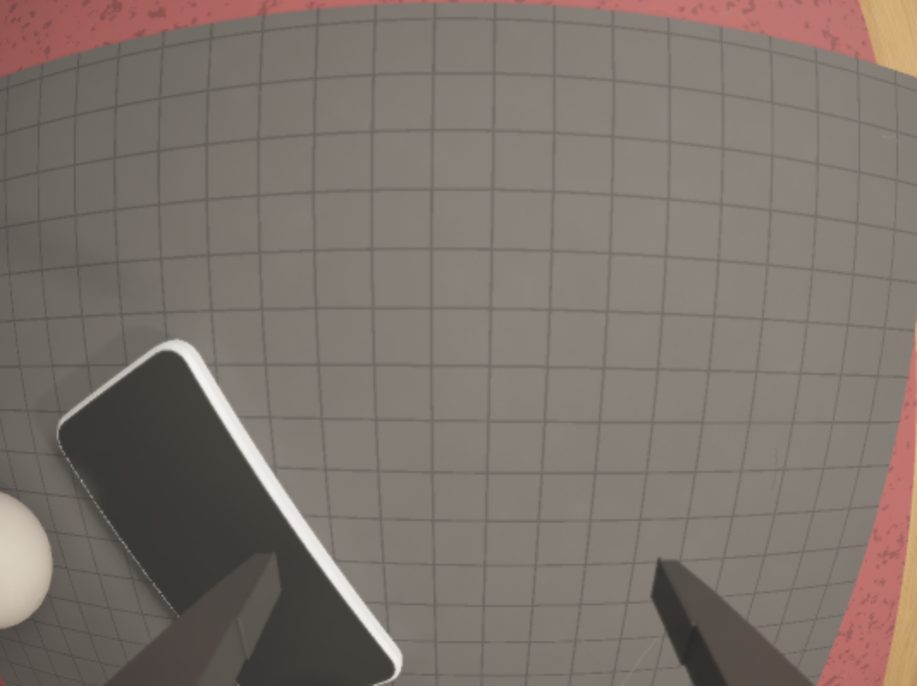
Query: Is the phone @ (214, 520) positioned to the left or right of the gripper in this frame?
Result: left
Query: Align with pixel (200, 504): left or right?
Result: left
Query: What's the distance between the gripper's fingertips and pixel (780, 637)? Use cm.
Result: 18.0 cm
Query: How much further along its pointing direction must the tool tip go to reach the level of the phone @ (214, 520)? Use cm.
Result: 6.5 cm
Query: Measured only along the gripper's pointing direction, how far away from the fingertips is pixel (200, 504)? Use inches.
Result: 2.6 in
